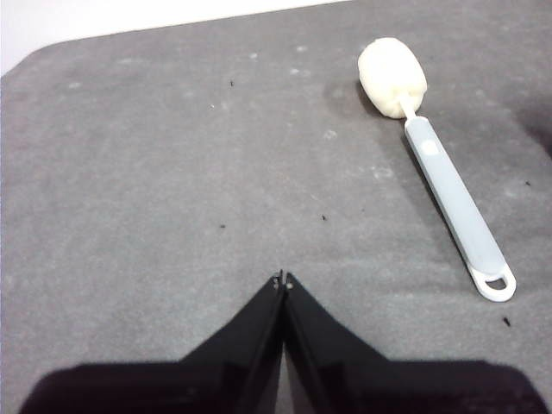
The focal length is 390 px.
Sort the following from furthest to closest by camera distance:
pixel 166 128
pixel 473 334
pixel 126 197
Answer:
pixel 166 128
pixel 126 197
pixel 473 334

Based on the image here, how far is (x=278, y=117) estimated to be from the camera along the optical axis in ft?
1.281

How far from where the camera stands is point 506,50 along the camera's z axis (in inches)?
17.63

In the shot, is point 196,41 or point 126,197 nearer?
point 126,197

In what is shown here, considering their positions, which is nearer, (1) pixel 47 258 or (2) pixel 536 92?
(1) pixel 47 258

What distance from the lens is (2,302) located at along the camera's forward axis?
24.8 centimetres

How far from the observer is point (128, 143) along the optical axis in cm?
38.2

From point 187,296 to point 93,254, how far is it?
84mm

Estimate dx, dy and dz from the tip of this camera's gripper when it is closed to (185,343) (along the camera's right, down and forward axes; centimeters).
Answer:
(-5.3, 4.7, 8.0)

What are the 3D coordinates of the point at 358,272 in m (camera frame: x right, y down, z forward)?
(0.046, 0.039, 0.235)

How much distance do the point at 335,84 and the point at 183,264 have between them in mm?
276

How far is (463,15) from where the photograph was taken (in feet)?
1.785

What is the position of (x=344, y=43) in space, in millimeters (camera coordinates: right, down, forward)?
(82, -216, 518)

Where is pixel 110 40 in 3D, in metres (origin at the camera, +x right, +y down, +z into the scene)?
(-0.277, -0.269, 0.636)

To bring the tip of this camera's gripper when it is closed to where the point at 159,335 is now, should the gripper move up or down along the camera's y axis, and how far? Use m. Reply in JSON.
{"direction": "down", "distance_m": 0.044}

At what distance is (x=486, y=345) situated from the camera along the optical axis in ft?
0.636

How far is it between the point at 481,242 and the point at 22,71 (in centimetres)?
64.0

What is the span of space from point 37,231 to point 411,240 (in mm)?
271

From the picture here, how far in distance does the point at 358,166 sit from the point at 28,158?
1.028 ft

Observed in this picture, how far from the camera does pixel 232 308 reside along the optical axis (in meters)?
0.226

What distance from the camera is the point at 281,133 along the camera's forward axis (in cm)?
36.8

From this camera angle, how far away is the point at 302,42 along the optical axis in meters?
0.537

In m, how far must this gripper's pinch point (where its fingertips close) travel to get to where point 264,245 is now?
0.129

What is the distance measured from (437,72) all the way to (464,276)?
0.282 metres

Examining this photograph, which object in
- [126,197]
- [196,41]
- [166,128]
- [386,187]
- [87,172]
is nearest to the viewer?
[386,187]

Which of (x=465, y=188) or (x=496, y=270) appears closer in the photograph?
(x=496, y=270)

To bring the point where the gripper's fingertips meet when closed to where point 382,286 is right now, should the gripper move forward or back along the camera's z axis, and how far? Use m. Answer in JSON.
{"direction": "forward", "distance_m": 0.093}
